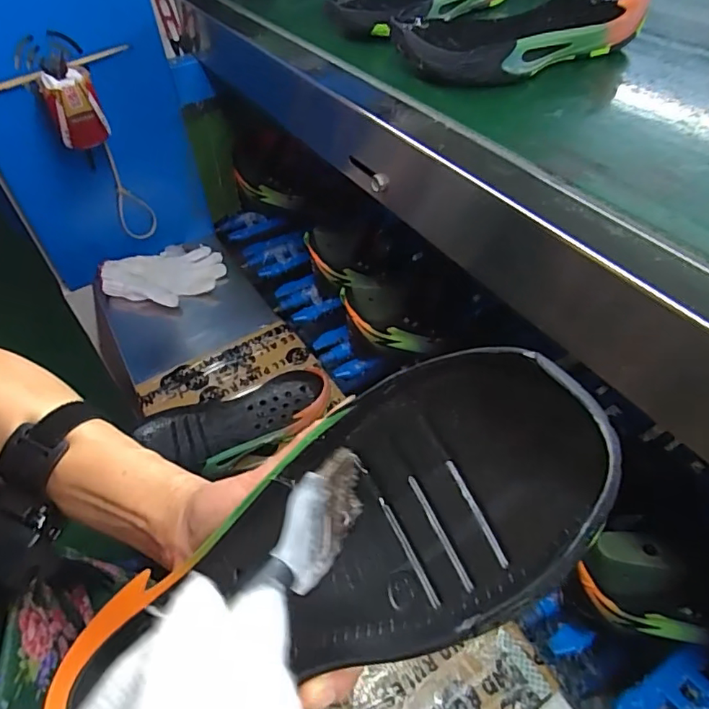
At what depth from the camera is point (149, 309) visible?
85.7 cm

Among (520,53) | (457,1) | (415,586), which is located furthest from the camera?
(457,1)

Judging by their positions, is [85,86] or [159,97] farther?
[159,97]

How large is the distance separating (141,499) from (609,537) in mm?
409

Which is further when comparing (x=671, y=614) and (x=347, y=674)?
(x=671, y=614)

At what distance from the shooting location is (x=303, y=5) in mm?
769

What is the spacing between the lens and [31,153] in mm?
729

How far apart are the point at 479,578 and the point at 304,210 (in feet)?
2.993

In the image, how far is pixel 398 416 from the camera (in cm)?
23.3

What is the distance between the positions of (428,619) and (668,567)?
380 millimetres

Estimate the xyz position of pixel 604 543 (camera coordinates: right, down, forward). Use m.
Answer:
(0.220, 0.167, 0.489)

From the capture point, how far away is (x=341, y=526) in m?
0.228

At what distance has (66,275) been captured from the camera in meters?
0.872

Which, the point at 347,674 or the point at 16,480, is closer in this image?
the point at 347,674

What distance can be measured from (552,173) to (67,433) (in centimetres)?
36.6

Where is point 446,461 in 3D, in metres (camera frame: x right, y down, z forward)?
(0.036, 0.043, 0.215)

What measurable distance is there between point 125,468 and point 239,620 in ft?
0.506

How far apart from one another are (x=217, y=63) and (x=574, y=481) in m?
0.752

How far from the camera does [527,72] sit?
18.63 inches

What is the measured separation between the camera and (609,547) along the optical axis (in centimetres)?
48.6

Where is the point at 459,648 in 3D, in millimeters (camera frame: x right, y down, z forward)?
(99, 282, 525)

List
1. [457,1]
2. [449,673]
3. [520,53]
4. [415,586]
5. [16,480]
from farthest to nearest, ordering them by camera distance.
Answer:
1. [457,1]
2. [449,673]
3. [520,53]
4. [16,480]
5. [415,586]

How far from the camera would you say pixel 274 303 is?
2.903ft
